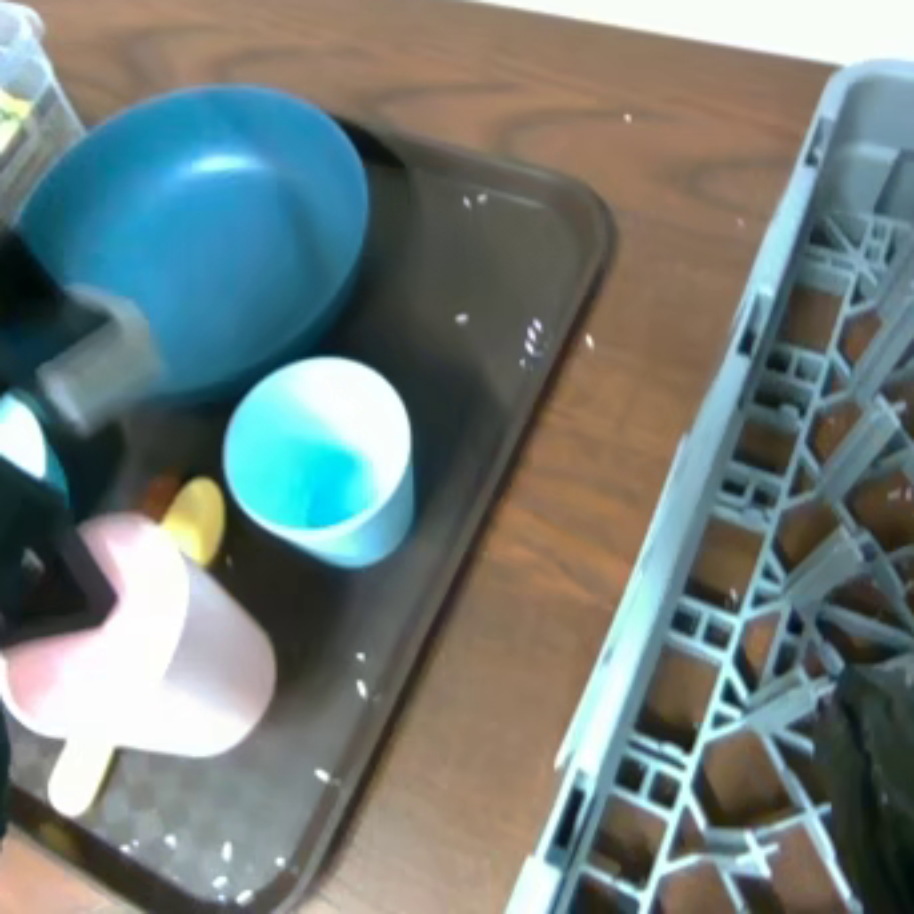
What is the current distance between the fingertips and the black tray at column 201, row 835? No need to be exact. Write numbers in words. thirty-two centimetres
